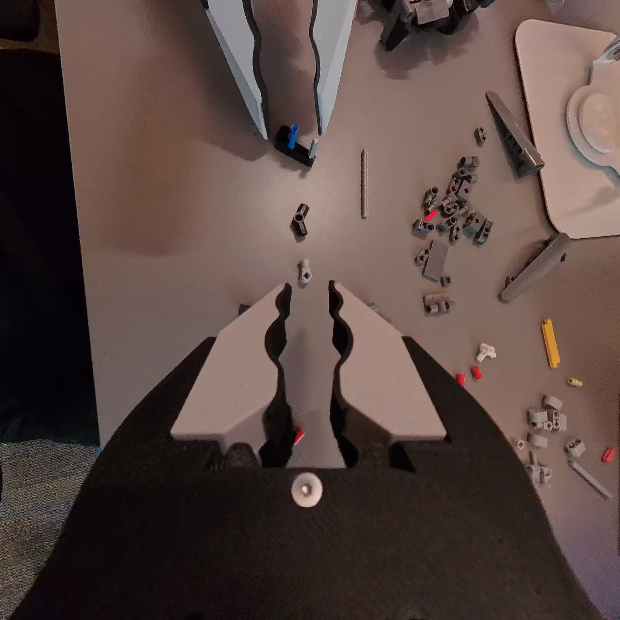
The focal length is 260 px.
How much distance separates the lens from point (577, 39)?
0.278m

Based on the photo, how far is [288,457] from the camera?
179 mm

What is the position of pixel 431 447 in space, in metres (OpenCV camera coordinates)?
(0.028, 0.032, 0.061)

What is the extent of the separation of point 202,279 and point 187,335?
0.039m

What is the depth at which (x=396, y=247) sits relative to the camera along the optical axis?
8.39 inches

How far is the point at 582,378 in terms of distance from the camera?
24.7cm

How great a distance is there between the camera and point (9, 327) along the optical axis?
18.1cm

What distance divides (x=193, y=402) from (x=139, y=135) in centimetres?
19.4

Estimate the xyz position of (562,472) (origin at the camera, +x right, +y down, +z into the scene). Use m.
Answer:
(0.225, 0.145, 0.232)

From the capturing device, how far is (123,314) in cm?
16.4

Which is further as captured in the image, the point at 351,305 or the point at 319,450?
the point at 319,450

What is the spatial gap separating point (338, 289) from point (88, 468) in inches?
41.66

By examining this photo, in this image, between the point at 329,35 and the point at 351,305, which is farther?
the point at 329,35

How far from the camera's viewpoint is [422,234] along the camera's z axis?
0.220 meters

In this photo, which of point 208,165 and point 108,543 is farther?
point 208,165

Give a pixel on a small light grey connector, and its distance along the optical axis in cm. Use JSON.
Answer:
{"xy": [304, 272], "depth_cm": 18.5}

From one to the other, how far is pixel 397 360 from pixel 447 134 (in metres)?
0.249

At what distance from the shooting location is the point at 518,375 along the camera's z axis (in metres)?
0.230
